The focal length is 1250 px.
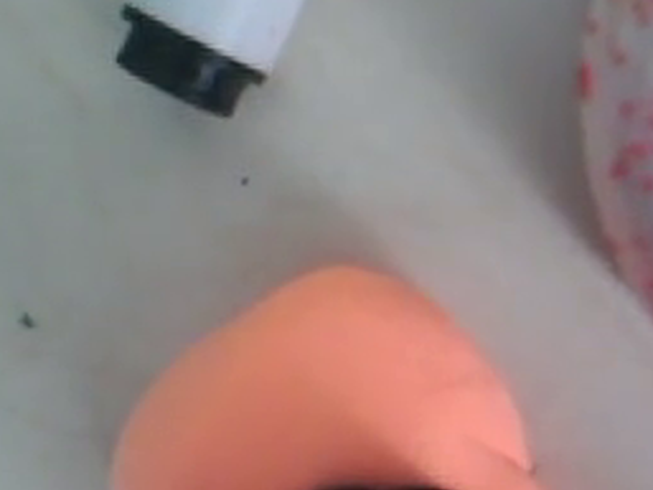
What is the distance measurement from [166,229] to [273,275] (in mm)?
12

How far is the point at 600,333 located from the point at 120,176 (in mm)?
52

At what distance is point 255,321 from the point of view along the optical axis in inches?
4.71

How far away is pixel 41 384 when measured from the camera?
0.441 feet

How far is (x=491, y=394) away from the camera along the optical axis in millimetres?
122

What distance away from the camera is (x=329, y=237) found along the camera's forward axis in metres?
0.128

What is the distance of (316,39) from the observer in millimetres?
126

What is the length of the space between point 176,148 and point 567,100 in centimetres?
4.0

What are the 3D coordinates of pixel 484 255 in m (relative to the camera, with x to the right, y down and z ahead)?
(0.016, 0.001, 0.126)

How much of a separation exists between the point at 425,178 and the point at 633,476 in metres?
0.037

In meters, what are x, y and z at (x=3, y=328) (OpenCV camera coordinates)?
(-0.034, 0.009, 0.135)

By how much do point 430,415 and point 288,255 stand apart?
2.4cm

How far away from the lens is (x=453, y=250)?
0.126 m

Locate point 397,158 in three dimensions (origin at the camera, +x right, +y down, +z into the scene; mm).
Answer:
(7, -9, 126)

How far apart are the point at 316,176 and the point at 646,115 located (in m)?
0.044

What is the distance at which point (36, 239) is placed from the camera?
133 mm

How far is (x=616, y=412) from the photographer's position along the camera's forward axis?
0.412 ft

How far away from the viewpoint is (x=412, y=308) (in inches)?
4.80
